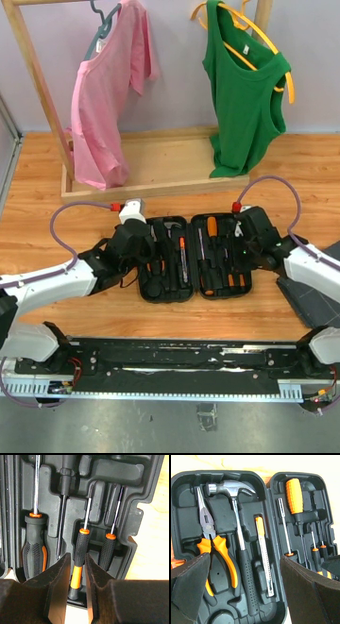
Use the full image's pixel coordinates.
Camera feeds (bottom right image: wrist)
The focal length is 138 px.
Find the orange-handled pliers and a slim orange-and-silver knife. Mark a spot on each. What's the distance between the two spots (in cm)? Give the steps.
Orange-handled pliers: pixel (218, 555), depth ≈ 19.3 cm
Slim orange-and-silver knife: pixel (264, 554), depth ≈ 21.9 cm
Offset in the image plane ≈ 6.8 cm
Depth offset = 21.9 - 19.3 = 2.6 cm
Total distance = √(offset in the image plane² + depth offset²) = √(6.8² + 2.6²) = 7.3 cm
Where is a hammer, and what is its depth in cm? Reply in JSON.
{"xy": [237, 513], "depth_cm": 20.5}
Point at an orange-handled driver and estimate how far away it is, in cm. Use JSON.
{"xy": [295, 491], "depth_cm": 24.6}
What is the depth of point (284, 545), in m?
0.24
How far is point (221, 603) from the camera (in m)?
0.20
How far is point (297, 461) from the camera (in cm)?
29.4
